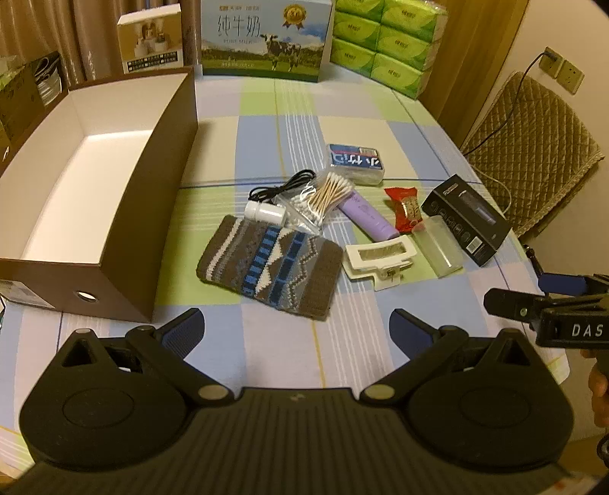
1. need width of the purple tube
About 3 cm across.
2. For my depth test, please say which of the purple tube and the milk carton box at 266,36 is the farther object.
It would be the milk carton box.
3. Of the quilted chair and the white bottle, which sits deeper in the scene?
The quilted chair is farther.
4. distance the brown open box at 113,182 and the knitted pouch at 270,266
About 27 cm apart.
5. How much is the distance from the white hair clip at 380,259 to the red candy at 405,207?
Approximately 9 cm.
